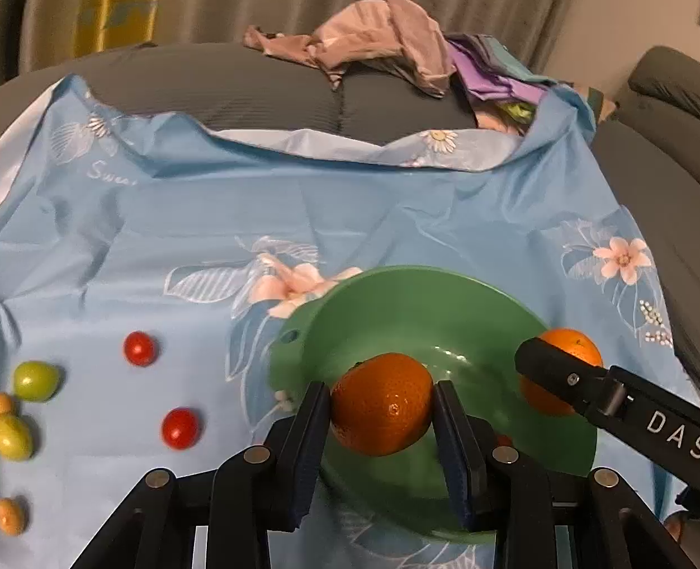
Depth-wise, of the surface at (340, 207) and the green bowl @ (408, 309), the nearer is the green bowl @ (408, 309).
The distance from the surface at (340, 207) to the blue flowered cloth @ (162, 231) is 23.2 cm.
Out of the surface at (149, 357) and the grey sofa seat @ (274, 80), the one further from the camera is the grey sofa seat @ (274, 80).
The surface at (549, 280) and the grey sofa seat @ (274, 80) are 53.5 cm apart.
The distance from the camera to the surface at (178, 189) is 43.7 cm.
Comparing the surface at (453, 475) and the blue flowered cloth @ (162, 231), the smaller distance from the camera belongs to the surface at (453, 475).
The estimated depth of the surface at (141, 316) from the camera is 25.7 cm.
